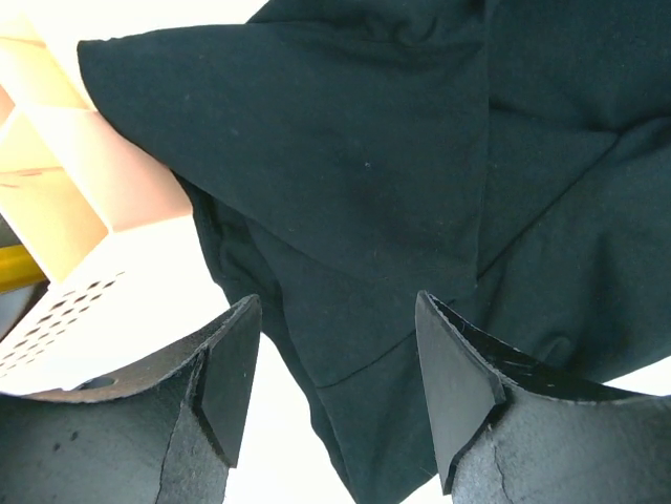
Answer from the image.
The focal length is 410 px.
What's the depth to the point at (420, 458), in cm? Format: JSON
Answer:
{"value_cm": 26.4}
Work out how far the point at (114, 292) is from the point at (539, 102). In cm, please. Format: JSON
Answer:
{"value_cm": 34.0}
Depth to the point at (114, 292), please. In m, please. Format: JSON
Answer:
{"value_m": 0.344}
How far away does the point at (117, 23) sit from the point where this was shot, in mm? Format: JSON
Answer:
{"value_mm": 281}
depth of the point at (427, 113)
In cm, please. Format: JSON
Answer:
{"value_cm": 20.6}
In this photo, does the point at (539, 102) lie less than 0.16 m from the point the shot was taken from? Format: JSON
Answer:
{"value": false}
